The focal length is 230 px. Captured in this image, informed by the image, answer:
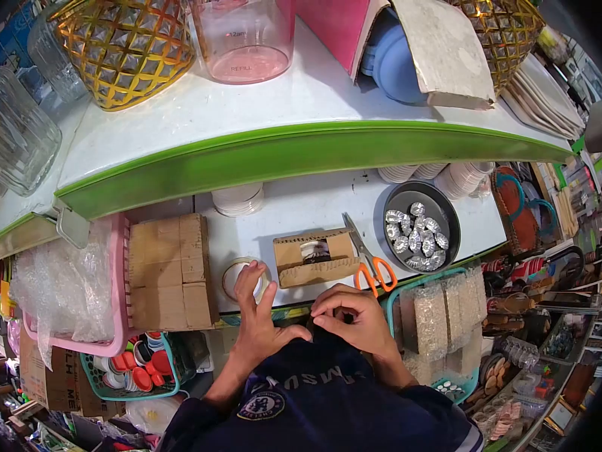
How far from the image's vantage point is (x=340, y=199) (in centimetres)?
50.2

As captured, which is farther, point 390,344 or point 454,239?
point 454,239

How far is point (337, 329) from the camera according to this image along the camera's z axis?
10.52 inches

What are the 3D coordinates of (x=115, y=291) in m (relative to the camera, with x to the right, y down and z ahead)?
(-0.291, 0.106, 0.267)

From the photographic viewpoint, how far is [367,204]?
504mm

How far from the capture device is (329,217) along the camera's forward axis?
48.5 centimetres

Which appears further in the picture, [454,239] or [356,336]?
[454,239]

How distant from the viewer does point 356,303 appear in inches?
10.78

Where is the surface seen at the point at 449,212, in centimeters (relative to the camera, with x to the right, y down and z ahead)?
(38.7, -3.4, 51.0)

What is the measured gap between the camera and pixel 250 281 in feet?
0.890

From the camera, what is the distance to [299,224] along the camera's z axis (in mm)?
478

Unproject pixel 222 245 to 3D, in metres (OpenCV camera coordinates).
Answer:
(-0.161, 0.040, 0.452)

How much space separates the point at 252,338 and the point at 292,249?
15.4 cm

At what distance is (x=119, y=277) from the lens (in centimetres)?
28.2

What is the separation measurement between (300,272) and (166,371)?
0.624 m

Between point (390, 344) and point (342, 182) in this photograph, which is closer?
point (390, 344)

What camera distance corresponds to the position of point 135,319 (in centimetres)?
31.1

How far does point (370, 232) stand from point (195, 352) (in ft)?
2.763

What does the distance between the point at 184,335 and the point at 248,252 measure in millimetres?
661

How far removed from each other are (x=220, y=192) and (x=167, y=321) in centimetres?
25.8

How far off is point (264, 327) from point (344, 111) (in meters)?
0.251
